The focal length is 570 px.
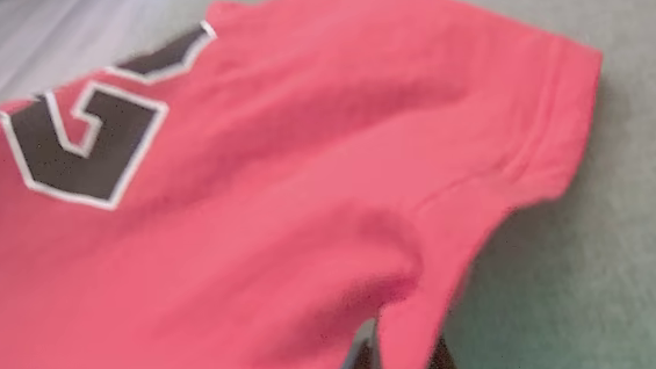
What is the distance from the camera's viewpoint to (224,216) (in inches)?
7.12

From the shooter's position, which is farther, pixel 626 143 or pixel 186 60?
pixel 186 60

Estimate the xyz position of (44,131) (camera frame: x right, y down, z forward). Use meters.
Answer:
(-0.094, -0.016, 0.207)

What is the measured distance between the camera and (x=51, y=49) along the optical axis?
6.694 feet

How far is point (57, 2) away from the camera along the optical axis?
251.0 cm

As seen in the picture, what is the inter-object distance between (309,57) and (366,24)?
25mm

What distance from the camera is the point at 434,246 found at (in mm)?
124

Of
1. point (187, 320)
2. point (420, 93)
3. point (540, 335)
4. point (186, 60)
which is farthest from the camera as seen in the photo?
point (186, 60)

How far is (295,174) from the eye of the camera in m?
0.184

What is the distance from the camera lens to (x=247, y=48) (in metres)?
0.228

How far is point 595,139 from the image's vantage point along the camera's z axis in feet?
0.552

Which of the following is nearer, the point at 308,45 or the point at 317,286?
the point at 317,286

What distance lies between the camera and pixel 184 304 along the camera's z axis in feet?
0.506

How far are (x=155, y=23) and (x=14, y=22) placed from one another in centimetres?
228.8

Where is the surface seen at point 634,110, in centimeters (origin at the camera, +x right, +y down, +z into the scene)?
(9.4, -2.3, 17.3)

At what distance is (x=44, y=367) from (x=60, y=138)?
0.272ft

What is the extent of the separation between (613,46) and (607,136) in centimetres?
5.3

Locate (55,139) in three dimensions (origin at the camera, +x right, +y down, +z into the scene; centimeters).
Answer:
(-9.0, -1.4, 20.6)

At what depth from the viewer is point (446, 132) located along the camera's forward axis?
17.5cm

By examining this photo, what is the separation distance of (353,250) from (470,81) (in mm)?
80

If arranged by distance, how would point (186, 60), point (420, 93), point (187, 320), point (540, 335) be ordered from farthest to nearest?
point (186, 60), point (420, 93), point (187, 320), point (540, 335)

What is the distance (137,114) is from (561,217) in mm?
145
